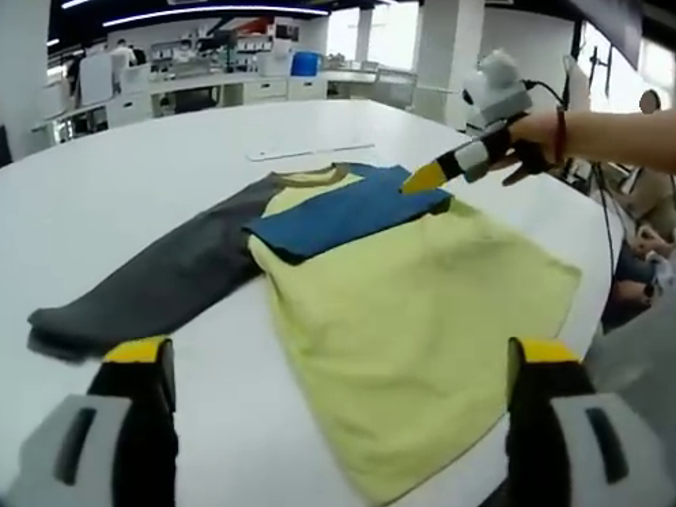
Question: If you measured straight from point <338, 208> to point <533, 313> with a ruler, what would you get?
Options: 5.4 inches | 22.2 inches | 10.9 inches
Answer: 10.9 inches

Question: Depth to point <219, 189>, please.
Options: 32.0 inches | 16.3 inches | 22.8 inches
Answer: 16.3 inches

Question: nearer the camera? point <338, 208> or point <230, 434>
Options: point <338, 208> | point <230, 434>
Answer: point <230, 434>

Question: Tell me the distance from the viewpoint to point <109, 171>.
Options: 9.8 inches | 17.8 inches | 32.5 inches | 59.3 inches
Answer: 17.8 inches

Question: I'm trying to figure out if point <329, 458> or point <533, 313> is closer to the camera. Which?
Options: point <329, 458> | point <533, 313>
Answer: point <329, 458>

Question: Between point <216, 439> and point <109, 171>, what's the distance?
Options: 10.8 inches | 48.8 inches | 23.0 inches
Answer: 23.0 inches

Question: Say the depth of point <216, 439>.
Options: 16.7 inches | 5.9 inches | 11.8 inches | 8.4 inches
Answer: 5.9 inches

